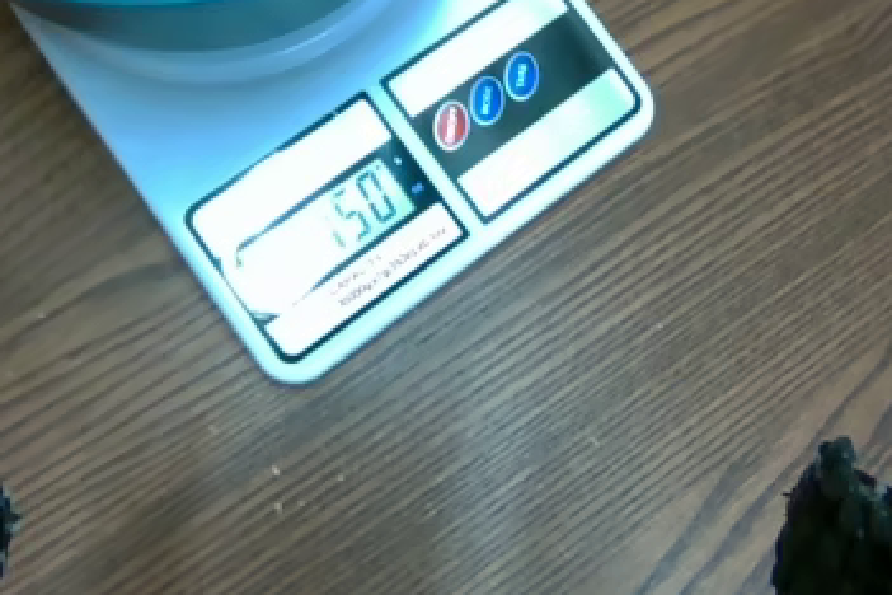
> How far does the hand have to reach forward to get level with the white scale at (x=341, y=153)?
164 millimeters
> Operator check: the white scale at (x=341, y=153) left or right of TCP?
left
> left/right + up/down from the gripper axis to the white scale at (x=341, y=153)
20 millimeters to the left, 24 millimeters down
